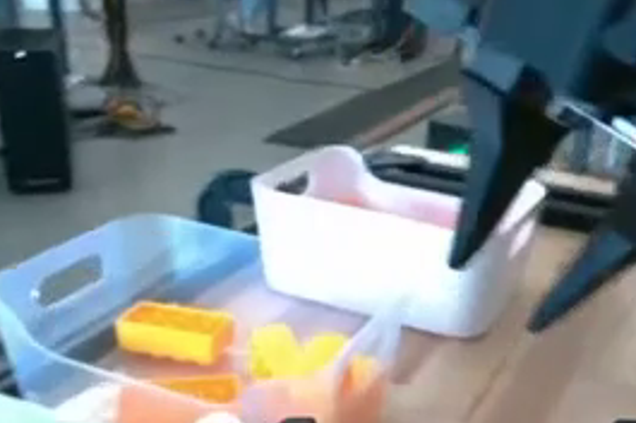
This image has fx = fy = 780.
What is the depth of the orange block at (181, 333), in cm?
48.7
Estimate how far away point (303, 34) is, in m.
5.695
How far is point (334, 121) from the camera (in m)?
4.402
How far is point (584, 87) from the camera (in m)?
0.263
